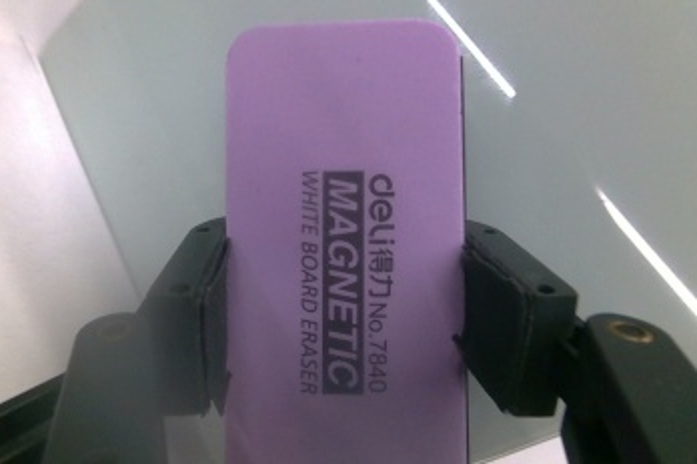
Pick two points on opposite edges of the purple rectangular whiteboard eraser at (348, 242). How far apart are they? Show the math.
True span: about 4.2 cm
Edge pixels: (231, 242), (461, 242)
Apparent span = 461 - 231 = 230 px
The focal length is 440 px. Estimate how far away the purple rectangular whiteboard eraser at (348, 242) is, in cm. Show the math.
Depth = focal length * true span / apparent span = 440 * 4.2 / 230 = 8.0 cm
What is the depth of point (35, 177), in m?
0.161
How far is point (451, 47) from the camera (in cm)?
7.9
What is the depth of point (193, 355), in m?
0.065
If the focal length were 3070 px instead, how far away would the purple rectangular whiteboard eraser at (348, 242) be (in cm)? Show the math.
Depth = focal length * true span / apparent span = 3070 * 4.2 / 230 = 56.1 cm
